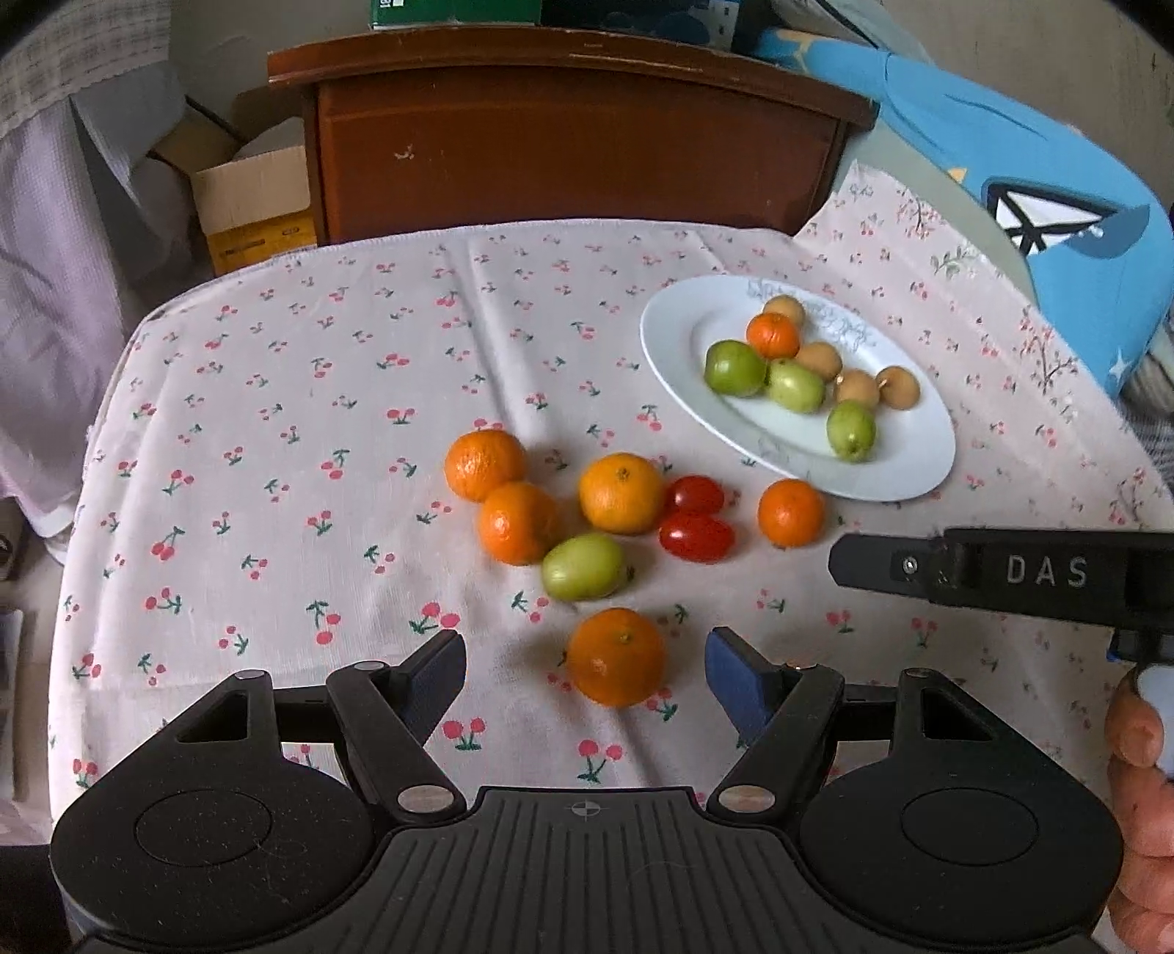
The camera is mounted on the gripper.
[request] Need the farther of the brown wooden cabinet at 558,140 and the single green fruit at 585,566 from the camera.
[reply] The brown wooden cabinet
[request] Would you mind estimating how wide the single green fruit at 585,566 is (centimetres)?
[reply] 3.1 centimetres
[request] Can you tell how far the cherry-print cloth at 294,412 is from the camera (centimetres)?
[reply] 24.1 centimetres
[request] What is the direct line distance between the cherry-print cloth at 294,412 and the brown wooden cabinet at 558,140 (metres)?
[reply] 0.273 metres
